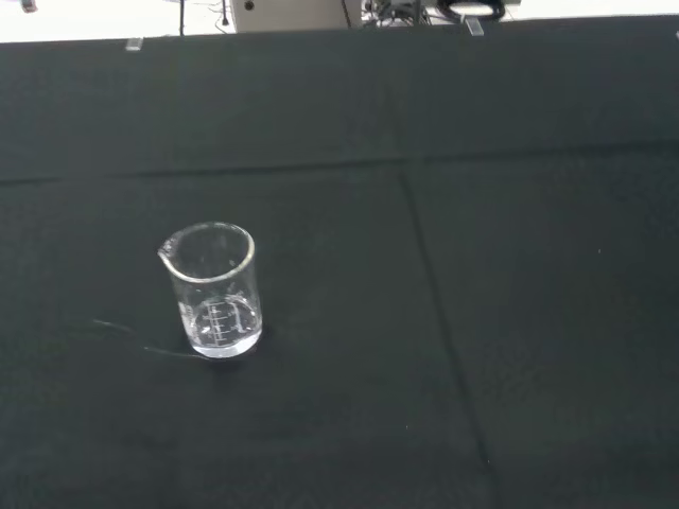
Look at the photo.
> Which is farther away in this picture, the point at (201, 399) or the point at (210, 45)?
the point at (210, 45)
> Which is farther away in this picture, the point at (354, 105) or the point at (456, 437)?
the point at (354, 105)
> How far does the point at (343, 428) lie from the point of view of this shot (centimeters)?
49.1 cm
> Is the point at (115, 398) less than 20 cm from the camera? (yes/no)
no
